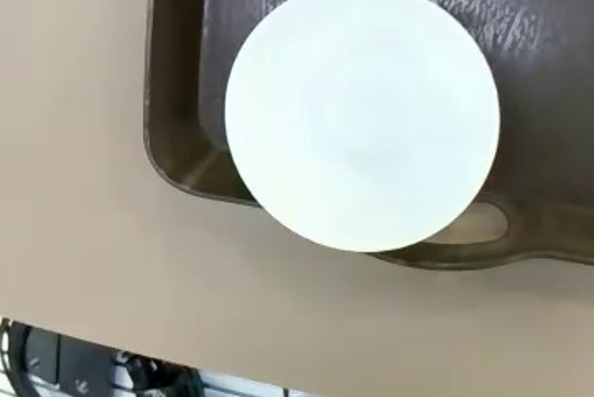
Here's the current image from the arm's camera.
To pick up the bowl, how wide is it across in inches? About 4.4 in.
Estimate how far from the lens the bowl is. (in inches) About 9.3 in.
